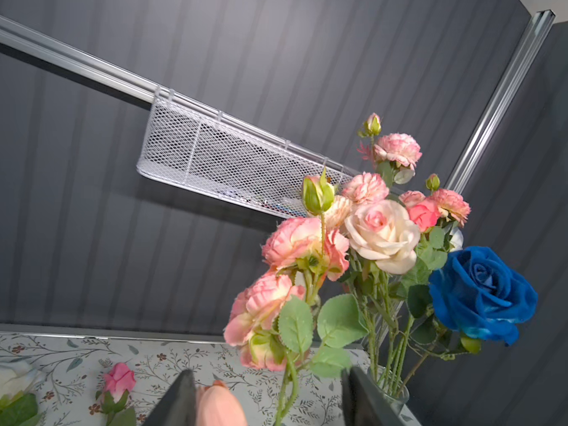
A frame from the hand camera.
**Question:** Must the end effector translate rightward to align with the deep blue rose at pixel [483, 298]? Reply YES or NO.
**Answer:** YES.

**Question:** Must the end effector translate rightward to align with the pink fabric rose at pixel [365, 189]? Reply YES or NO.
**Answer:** YES.

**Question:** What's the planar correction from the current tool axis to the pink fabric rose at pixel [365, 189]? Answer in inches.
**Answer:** The sideways and vertical offset from the gripper's axis to the pink fabric rose at pixel [365, 189] is 5.9 in to the right and 2.4 in down.

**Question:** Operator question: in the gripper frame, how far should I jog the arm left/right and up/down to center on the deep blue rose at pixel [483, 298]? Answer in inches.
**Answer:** The alignment correction needed for the deep blue rose at pixel [483, 298] in the tool frame is 6.2 in to the right and 2.0 in down.

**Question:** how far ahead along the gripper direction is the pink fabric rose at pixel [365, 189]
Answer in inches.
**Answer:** 13.3 in.

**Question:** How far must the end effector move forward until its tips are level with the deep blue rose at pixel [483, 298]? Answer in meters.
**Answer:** The deep blue rose at pixel [483, 298] is 0.098 m ahead.

